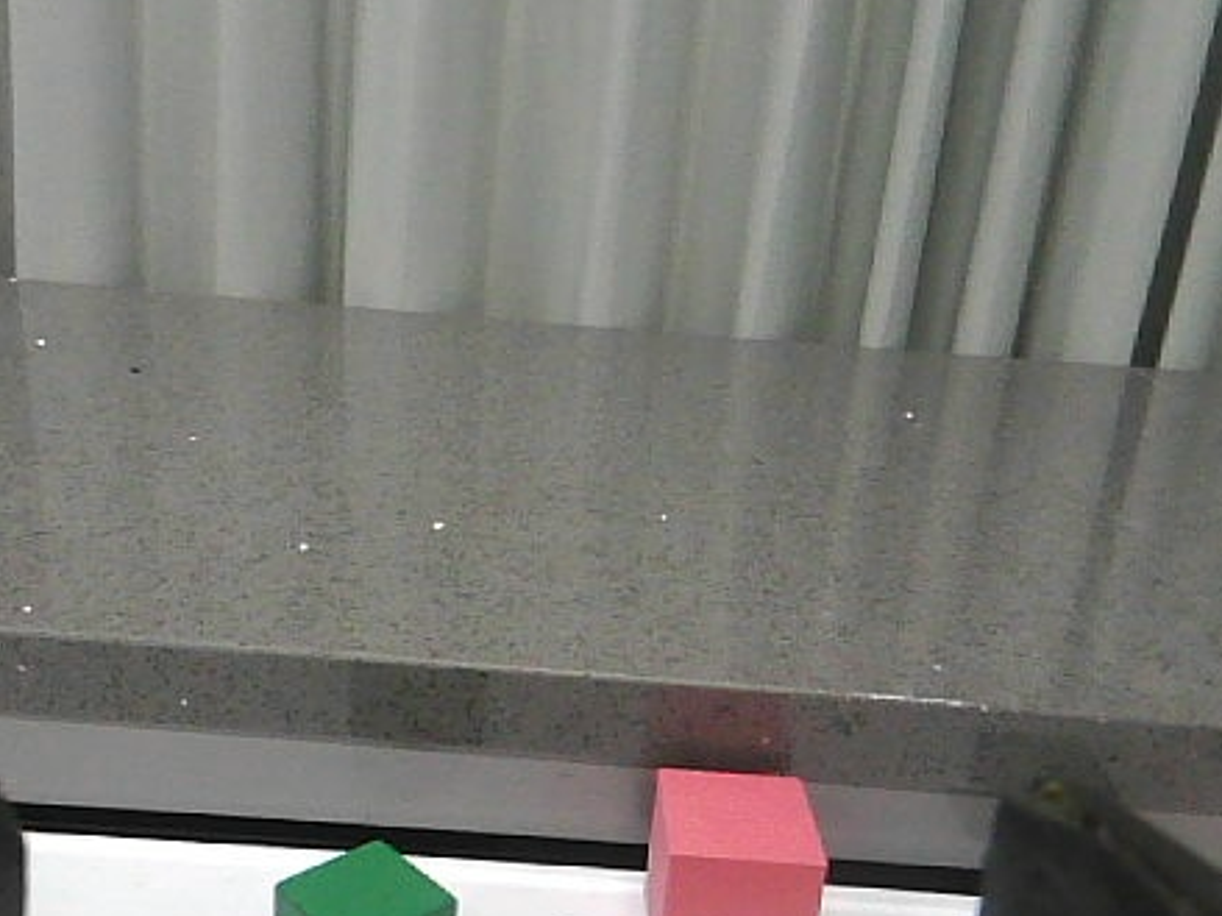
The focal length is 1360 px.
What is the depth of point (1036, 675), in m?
0.591
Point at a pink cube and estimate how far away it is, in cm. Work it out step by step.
Location: (736, 864)
Edge pixels: (651, 874), (823, 887)
Size in pixels = √((823 - 651)² + (887 - 874)²) = 172 px
Actual size ≈ 6.5 cm
Depth = focal length × actual size / size in pixels = 1360 × 6.5 / 172 = 51.4 cm
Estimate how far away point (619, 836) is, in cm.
59.4
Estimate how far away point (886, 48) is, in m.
1.084
